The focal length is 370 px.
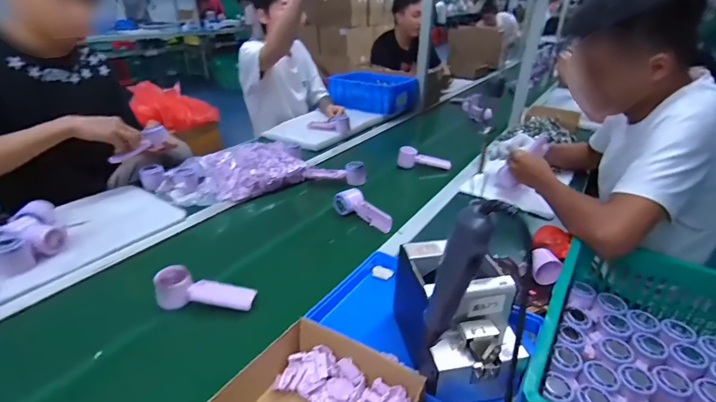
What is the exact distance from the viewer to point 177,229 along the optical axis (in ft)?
2.821

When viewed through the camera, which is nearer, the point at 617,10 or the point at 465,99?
the point at 617,10

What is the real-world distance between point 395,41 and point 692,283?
6.115 feet

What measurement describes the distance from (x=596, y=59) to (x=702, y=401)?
635 mm

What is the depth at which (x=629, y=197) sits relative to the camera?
2.215 feet

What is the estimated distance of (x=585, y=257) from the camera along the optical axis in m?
0.792

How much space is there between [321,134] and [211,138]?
1.750 feet

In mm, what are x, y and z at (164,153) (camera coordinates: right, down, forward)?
(-557, -135, 1093)

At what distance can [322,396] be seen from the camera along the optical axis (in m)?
0.485

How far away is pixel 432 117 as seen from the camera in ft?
5.496

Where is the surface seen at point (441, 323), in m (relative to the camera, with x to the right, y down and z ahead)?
(0.091, 0.133, 0.401)

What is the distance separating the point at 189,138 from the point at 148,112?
0.596 ft

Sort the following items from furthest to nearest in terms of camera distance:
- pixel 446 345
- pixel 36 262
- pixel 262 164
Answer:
pixel 262 164 → pixel 36 262 → pixel 446 345

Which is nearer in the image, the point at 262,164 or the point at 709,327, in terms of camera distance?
the point at 709,327

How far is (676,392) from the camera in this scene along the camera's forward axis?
0.580 m

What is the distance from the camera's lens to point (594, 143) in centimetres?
105.3

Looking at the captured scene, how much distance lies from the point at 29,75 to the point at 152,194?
0.417 m

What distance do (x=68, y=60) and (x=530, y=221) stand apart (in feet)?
4.227

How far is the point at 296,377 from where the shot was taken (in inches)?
19.55

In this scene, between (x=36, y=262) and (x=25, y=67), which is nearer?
(x=36, y=262)

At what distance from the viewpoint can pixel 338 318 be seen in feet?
2.371

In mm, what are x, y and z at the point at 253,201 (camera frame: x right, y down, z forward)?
(-276, 1, 996)

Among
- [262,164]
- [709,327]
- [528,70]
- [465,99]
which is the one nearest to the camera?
[709,327]
